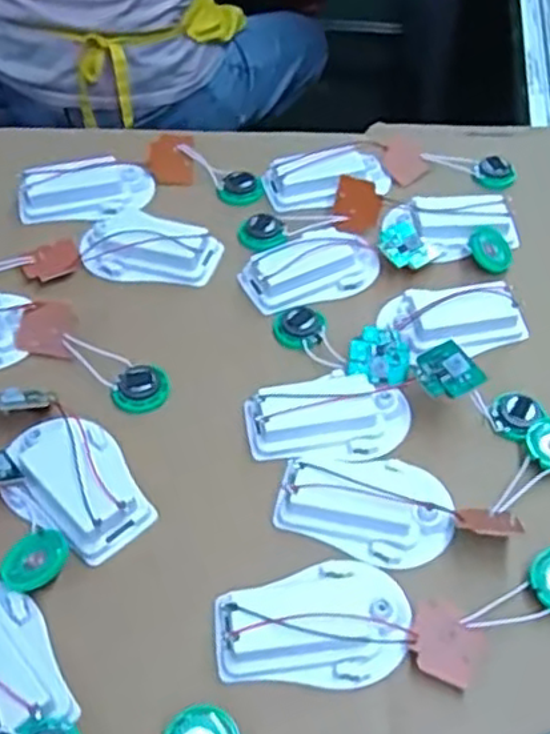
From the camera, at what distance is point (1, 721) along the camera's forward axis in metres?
0.29

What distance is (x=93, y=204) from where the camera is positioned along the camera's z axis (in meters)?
0.49

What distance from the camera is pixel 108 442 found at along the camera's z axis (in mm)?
388

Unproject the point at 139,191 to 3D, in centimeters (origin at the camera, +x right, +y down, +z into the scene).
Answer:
(-8.3, -10.9, 50.5)

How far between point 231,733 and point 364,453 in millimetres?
139

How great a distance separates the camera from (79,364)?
0.42 meters

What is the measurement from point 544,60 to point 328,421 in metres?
0.56

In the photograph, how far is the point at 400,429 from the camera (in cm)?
39.0

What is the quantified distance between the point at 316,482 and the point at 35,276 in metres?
0.21

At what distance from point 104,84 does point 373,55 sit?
124.3 centimetres

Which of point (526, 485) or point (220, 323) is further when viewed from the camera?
point (220, 323)

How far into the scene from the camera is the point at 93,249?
0.46 metres

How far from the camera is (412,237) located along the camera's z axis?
456mm

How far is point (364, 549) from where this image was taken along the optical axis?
1.138 feet

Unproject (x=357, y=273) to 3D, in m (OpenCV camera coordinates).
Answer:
(0.048, -0.053, 0.450)

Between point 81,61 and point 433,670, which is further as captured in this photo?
point 81,61

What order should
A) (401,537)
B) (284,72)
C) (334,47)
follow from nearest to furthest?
(401,537)
(284,72)
(334,47)

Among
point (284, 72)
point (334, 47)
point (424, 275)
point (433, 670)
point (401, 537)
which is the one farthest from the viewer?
point (334, 47)

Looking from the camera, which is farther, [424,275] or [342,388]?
[424,275]

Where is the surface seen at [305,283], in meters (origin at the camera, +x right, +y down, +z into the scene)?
(0.018, -0.047, 0.444)

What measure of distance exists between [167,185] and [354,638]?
0.32m

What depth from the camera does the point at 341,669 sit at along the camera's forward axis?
1.031ft

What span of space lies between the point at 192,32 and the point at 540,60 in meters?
0.46
